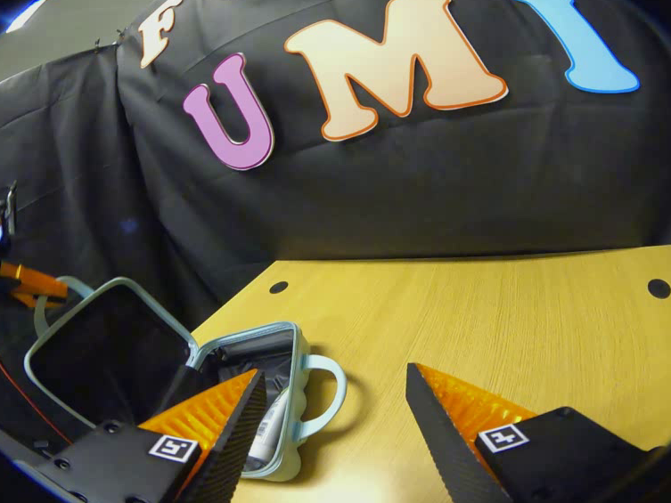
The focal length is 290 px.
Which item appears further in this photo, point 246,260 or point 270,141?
point 246,260

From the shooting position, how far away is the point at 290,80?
513 mm

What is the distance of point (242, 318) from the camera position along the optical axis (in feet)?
2.18

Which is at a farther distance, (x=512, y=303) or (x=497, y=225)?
(x=497, y=225)

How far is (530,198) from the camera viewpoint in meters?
0.44

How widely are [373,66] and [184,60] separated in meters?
0.61

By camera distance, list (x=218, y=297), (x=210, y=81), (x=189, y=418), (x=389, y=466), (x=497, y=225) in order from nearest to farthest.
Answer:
(x=189, y=418)
(x=389, y=466)
(x=497, y=225)
(x=210, y=81)
(x=218, y=297)

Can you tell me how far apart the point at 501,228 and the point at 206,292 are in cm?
104.5

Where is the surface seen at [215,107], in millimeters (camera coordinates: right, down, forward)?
(-313, -430, 617)

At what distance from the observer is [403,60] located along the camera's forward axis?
411mm

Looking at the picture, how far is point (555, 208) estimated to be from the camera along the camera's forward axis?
42.5cm

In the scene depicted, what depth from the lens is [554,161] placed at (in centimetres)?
38.0

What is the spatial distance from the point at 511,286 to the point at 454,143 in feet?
1.03

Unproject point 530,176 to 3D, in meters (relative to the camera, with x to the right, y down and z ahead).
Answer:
(0.357, -0.155, 0.420)

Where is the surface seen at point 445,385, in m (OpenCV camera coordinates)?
(0.052, 0.072, 0.115)

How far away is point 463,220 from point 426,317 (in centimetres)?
23.1

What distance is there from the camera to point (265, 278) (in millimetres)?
815

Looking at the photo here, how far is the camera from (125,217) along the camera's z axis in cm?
86.3

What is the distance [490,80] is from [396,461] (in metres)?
0.67

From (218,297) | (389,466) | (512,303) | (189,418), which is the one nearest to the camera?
(189,418)

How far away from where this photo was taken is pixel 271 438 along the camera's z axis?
0.28 meters

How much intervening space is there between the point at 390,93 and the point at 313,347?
0.56 metres

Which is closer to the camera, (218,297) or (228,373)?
(228,373)
